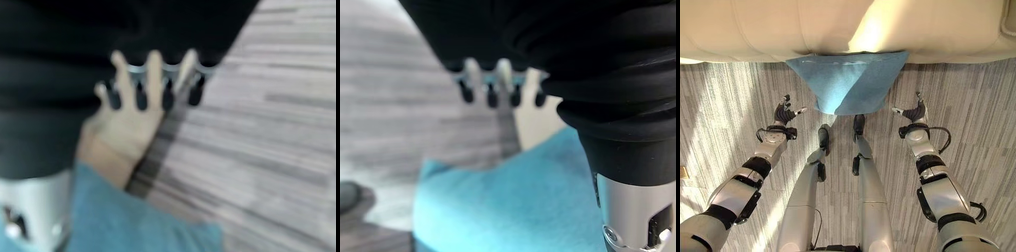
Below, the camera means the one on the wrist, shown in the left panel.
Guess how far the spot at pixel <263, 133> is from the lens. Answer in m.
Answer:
0.429 m
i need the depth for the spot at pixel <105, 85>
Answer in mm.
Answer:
119 mm
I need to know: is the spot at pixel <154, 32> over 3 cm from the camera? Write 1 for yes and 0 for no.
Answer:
1
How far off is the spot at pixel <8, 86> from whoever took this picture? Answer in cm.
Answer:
5.9 cm
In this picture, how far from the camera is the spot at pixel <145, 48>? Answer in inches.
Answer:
3.0 in
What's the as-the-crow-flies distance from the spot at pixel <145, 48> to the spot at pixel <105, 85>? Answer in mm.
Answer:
54 mm
